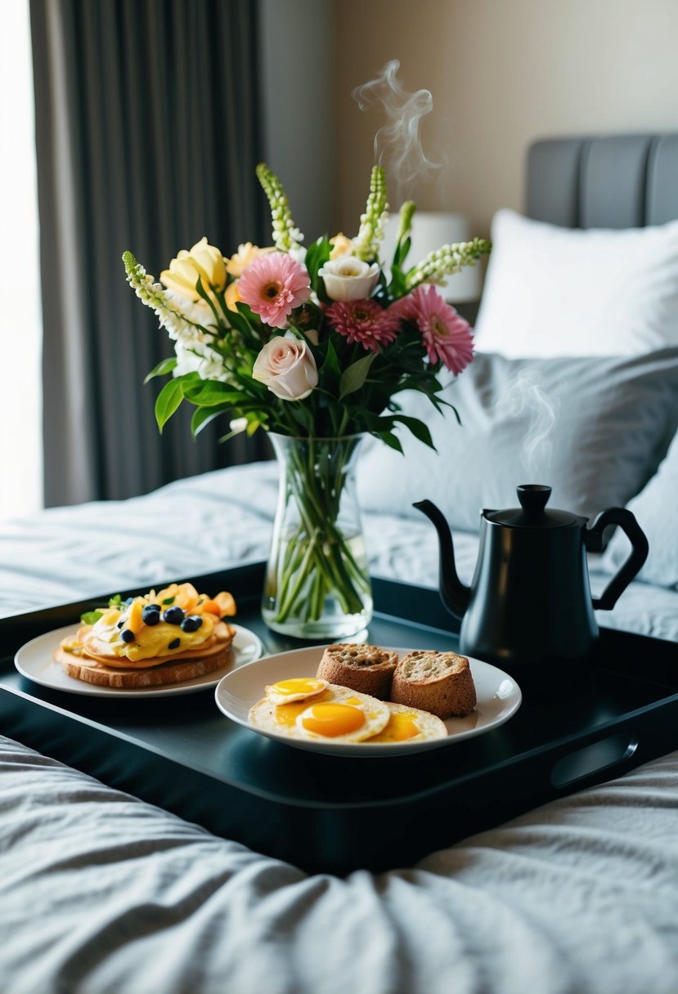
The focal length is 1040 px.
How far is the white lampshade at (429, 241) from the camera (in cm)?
318.6
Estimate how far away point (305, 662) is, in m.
1.110
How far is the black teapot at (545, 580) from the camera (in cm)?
117.3
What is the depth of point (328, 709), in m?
0.978
